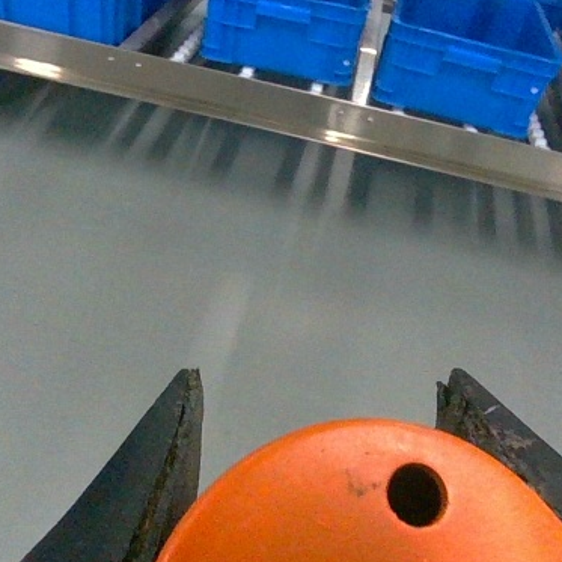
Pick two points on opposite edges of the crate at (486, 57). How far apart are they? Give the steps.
Real size ≈ 32.4 cm
Edge pixels: (389, 31), (555, 76)
Size in pixels = √((555 - 389)² + (76 - 31)²) = 172 px
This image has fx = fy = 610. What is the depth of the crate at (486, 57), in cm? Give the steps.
Distance = focal length · real size / size in pixels = 610 · 32.4 / 172 = 114.9 cm
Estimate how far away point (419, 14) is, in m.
1.507
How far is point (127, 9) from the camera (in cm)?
121.8
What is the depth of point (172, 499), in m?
0.074
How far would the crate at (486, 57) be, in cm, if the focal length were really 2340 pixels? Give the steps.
Distance = focal length · real size / size in pixels = 2340 · 32.4 / 172 = 440.8 cm
